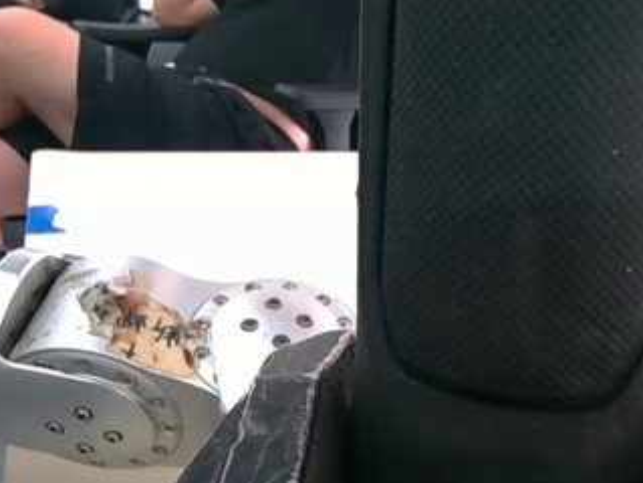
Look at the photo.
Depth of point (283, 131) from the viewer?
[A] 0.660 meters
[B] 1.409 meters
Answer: [B] 1.409 meters
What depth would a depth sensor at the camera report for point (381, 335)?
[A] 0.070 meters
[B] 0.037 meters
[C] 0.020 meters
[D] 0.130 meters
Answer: [A] 0.070 meters
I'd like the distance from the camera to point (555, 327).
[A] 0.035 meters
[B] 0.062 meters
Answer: [B] 0.062 meters
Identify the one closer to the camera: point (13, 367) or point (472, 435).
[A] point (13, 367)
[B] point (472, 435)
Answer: [B] point (472, 435)
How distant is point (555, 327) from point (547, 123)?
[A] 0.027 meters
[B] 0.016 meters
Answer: [B] 0.016 meters
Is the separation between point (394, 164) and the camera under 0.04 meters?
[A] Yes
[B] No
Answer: [B] No
